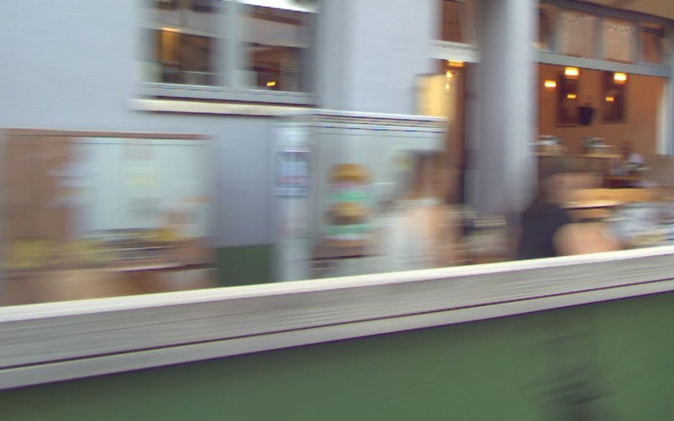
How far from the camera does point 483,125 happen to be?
7436mm

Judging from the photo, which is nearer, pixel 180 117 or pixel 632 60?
pixel 180 117

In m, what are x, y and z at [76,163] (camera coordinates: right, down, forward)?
(-1.85, -0.33, 4.64)

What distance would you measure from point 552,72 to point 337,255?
8303 millimetres

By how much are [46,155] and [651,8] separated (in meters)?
5.30

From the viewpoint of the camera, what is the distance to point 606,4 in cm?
560

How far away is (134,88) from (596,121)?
28.8ft

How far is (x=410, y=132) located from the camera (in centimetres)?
584

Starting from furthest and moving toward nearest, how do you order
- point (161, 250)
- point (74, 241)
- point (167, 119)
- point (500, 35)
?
point (500, 35) → point (167, 119) → point (161, 250) → point (74, 241)

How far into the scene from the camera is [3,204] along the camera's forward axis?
4.48m

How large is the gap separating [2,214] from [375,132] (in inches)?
116

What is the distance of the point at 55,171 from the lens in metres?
4.61

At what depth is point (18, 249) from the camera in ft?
14.9

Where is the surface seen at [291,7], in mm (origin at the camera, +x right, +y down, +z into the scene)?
(-435, -1852, 6040)

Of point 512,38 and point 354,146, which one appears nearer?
point 354,146

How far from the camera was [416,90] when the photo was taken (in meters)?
6.32

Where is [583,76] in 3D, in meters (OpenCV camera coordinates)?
(4.46, -2.32, 11.51)

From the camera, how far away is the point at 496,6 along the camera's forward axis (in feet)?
23.6

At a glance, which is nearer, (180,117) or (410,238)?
(410,238)

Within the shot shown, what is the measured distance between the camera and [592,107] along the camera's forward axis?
1135cm

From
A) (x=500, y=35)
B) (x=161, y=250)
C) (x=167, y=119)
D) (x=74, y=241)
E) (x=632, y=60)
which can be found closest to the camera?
(x=74, y=241)

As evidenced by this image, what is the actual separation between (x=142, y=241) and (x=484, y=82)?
4.36 meters

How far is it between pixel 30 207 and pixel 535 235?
3.54m
